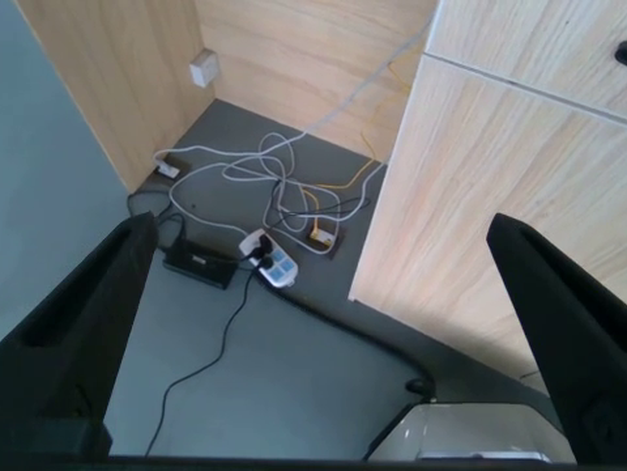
1. Estimate depth: the power strip at [272, 262]. Spell it out.
One hundred ten centimetres
2. What depth would a depth sensor at the camera report for point [372, 115]? Spell it out.
One hundred fourteen centimetres
3. Distance between point [372, 115] and the power strip at [272, 262] please
Spell it out.
Forty-six centimetres
4. At what distance from the camera does point [593, 132] appear? Spell it out.
Forty-six centimetres
5. Tell me the distance from the viewpoint to point [341, 435]. Spell it out.
Ninety-six centimetres
6. Tell me the distance from the camera to point [231, 186]. Spell it out.
One hundred twenty-one centimetres
